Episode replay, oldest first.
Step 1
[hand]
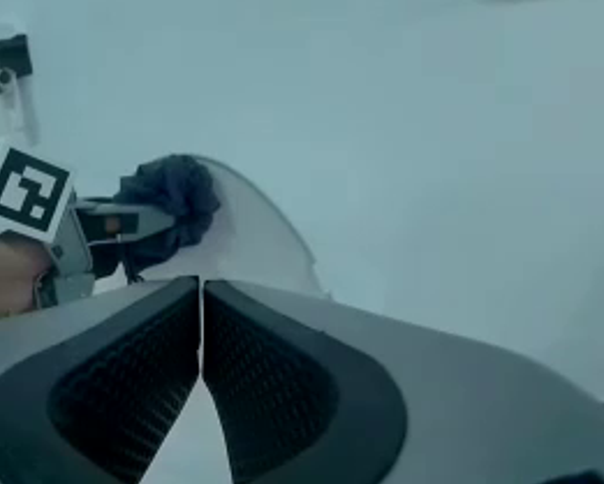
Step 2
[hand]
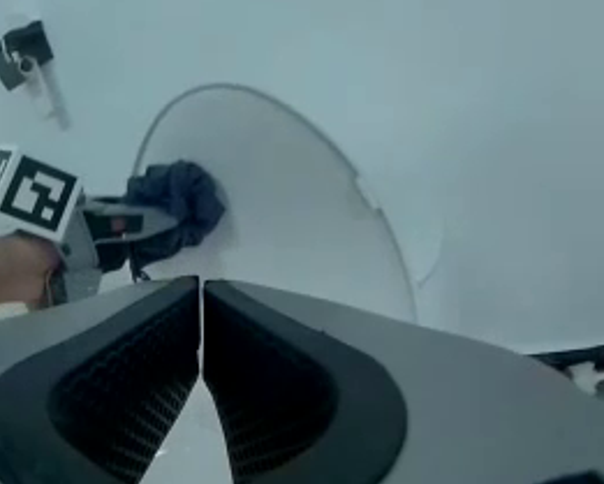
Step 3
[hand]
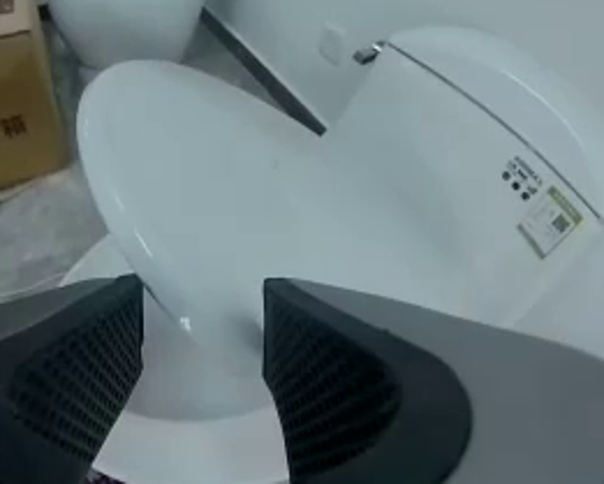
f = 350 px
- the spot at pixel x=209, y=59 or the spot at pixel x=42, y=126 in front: The spot at pixel x=42, y=126.
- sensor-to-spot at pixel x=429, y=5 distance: 632 mm.
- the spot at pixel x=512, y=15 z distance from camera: 525 mm.
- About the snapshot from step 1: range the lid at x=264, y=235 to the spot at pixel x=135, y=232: 123 mm.
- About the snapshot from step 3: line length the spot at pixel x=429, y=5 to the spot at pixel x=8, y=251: 1139 mm.
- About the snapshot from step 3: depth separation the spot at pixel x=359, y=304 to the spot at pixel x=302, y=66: 947 mm.
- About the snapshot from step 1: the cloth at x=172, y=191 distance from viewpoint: 326 mm.
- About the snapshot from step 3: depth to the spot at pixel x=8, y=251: 691 mm.
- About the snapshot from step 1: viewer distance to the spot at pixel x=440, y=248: 631 mm.
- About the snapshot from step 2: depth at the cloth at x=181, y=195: 348 mm.
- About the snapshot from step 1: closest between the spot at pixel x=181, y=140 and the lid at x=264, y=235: The lid at x=264, y=235.
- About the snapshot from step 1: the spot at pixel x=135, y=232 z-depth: 300 mm.
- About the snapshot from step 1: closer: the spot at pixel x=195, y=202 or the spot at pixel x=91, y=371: The spot at pixel x=91, y=371.
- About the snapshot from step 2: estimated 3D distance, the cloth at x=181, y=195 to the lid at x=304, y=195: 127 mm.
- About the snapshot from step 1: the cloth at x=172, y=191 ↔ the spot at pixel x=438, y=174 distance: 420 mm.
